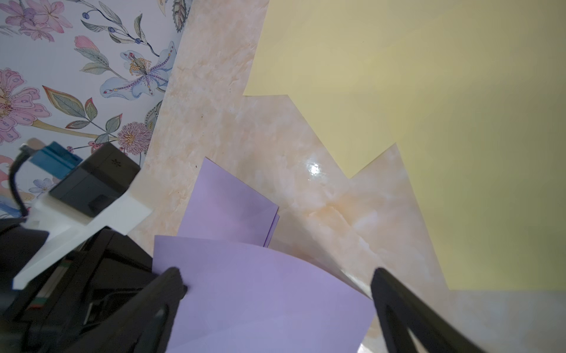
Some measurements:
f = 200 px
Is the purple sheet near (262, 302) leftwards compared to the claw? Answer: Yes
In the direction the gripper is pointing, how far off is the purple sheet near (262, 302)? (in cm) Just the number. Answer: 5.3
